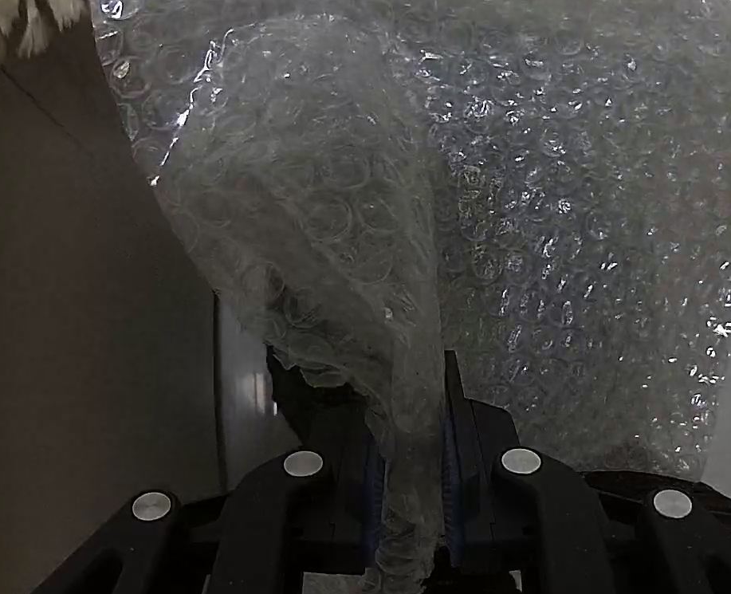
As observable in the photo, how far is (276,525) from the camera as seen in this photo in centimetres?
6.6

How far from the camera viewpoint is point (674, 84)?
115 mm

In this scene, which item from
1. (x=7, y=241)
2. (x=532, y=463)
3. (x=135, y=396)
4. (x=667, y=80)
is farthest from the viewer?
(x=135, y=396)

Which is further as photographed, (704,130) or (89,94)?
(89,94)

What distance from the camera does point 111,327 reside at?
13.70 inches

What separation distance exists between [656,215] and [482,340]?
0.211ft

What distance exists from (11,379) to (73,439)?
0.276ft

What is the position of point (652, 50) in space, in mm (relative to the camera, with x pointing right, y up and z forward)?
(84, 72, 113)

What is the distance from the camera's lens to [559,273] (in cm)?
12.3

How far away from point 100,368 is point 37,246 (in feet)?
0.397

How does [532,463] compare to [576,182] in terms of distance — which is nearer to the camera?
[532,463]

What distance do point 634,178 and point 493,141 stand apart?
44 millimetres

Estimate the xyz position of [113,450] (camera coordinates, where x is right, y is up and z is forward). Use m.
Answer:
(-0.198, -0.122, 0.336)

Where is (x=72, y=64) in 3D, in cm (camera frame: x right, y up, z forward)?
(-18.8, 13.9, 24.4)

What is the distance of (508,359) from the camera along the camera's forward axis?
0.410ft

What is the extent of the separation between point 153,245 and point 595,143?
0.424 metres

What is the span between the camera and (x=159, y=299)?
471mm

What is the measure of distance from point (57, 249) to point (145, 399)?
8.01 inches

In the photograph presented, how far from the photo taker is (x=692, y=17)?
0.362ft

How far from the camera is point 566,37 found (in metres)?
0.115

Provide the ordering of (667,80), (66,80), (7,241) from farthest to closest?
1. (66,80)
2. (7,241)
3. (667,80)

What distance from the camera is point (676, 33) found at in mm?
112

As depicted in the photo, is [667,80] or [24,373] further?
[24,373]
